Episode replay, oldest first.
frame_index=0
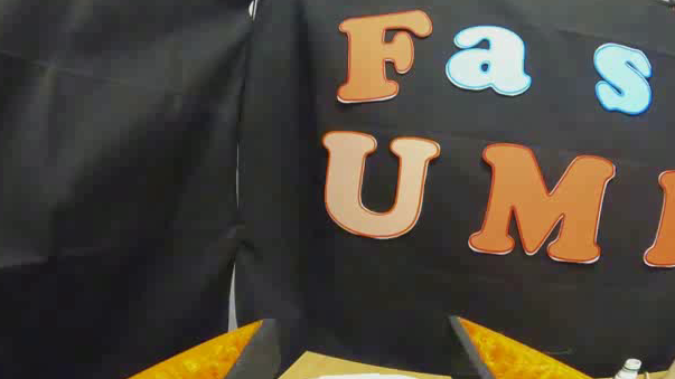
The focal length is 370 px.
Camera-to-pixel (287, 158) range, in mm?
1054

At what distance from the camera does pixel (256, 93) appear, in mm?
1063

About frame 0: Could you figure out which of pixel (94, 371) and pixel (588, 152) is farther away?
pixel (588, 152)

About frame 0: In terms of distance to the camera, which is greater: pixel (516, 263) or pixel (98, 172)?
pixel (516, 263)

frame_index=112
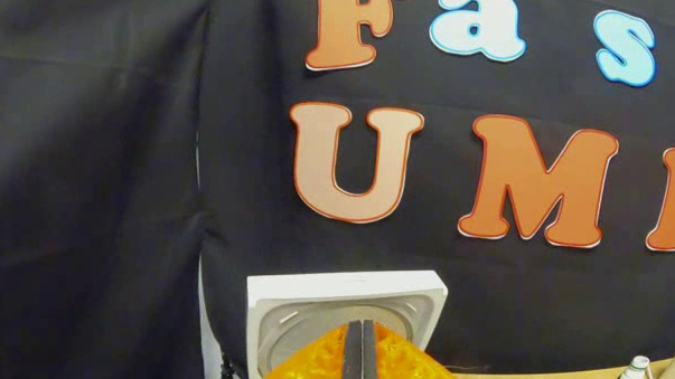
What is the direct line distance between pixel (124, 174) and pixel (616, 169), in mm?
1133

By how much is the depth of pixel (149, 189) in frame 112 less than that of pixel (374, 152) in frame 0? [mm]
163

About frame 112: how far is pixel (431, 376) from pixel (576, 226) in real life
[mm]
791

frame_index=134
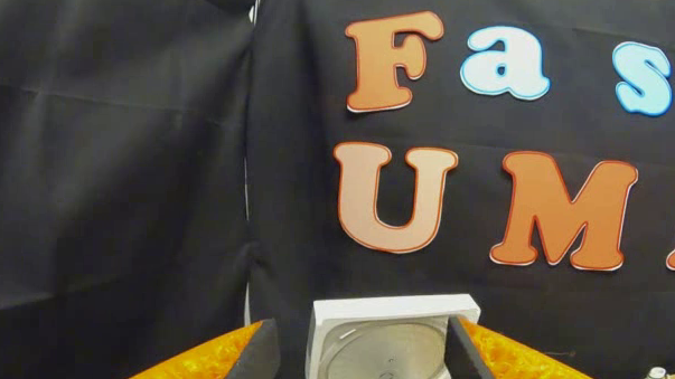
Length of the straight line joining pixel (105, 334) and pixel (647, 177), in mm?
1320

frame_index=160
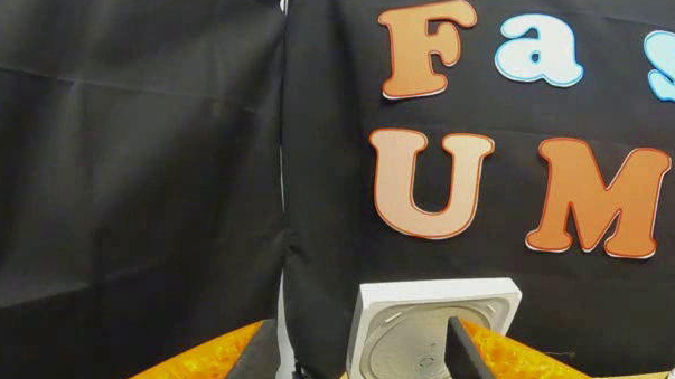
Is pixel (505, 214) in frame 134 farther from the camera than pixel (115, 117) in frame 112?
yes

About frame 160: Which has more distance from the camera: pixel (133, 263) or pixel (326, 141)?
pixel (326, 141)

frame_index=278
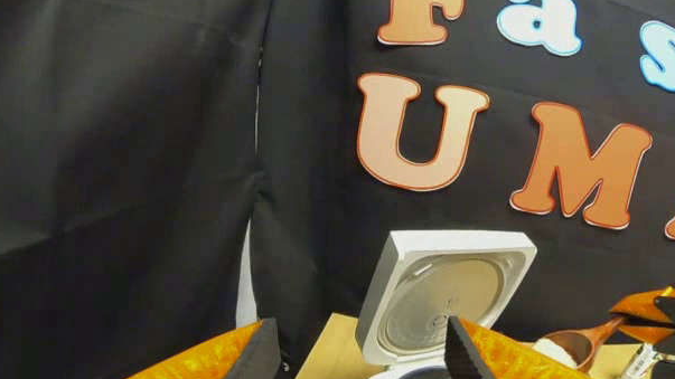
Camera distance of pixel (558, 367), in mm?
88

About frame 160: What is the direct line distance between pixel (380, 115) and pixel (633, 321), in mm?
963

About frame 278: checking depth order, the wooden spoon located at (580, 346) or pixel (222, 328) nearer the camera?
wooden spoon located at (580, 346)

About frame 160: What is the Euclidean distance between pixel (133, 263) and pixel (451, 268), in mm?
746

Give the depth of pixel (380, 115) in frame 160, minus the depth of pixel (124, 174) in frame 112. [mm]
250

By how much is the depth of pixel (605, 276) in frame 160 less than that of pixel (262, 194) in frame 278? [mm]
316

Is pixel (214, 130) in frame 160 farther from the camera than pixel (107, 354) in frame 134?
yes

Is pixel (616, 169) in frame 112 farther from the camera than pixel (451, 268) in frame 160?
no

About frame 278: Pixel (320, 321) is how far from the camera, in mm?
1107

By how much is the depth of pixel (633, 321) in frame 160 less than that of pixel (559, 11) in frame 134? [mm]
103

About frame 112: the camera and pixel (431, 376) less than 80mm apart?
no

